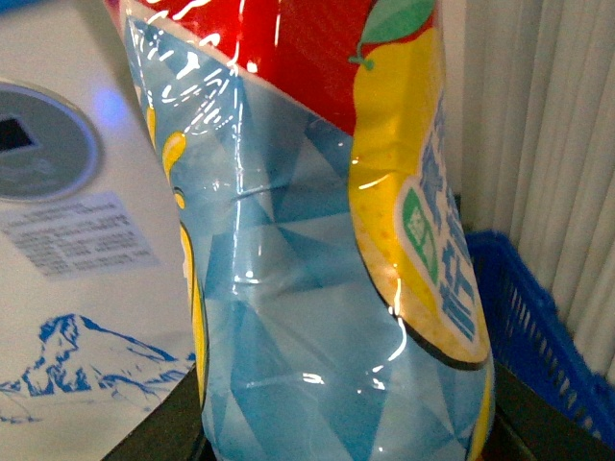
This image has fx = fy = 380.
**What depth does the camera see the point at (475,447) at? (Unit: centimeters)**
6.3 centimeters

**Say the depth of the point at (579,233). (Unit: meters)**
0.463 meters

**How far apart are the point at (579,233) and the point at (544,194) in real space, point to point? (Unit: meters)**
0.084 meters

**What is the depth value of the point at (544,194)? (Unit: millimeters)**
527 millimeters

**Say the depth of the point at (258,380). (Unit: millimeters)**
63 millimeters

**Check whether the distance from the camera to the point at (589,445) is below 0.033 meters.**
no

